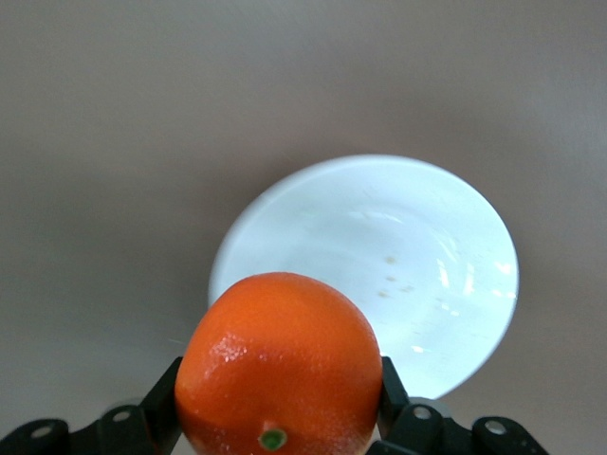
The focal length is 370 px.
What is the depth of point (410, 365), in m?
0.300
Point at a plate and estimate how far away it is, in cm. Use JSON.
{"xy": [386, 227], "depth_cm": 26.7}
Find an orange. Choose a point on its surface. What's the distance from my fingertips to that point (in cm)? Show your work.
Where the fingertips would meet: at (283, 370), depth ≈ 16.4 cm
Orange: at (279, 376), depth ≈ 10.9 cm
Forward = object depth - fingertip depth = 10.9 - 16.4 = -5.5 cm
Right of the fingertips ≈ 0.2 cm
Down from the fingertips ≈ -1.9 cm
Straight-line distance = sqrt(forward^2 + right^2 + down^2) = sqrt((-5.5)^2 + 0.2^2 + (-1.9)^2) = 5.8 cm
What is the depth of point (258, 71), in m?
0.243
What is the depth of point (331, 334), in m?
0.117
